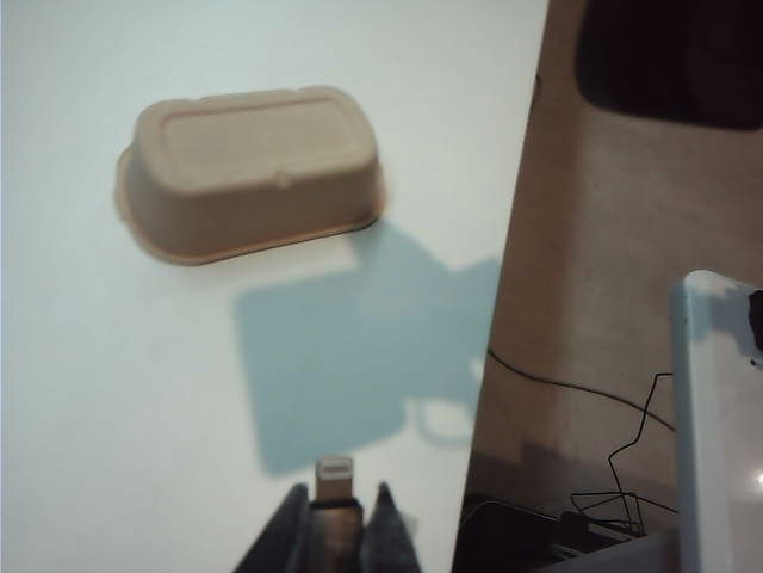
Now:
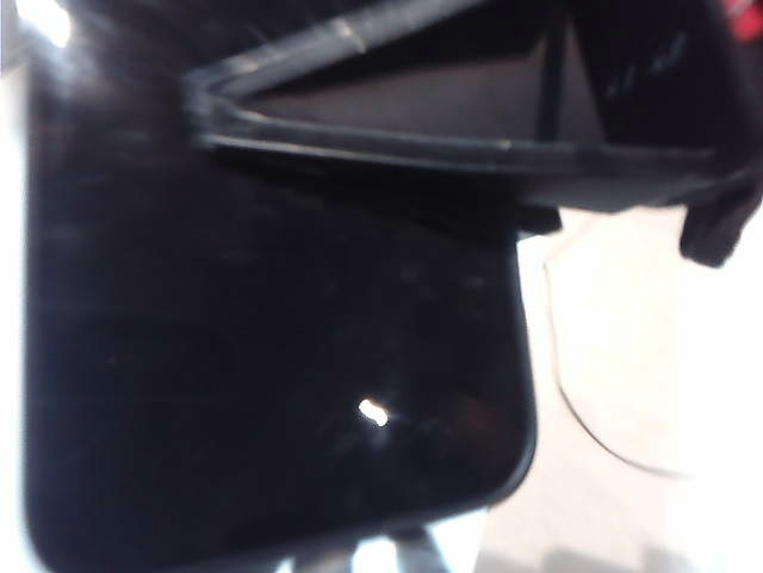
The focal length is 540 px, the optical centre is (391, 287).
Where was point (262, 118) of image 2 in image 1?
moved
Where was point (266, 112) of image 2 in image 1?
moved
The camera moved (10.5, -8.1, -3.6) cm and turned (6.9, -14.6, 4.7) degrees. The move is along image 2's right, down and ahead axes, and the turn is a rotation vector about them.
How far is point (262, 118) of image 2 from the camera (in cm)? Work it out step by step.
Match in image 1: it moved, so can't triangulate
Estimated depth ≈ 9.1 cm
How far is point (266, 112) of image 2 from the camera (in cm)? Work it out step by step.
Match in image 1: it moved, so can't triangulate
Estimated depth ≈ 9.2 cm
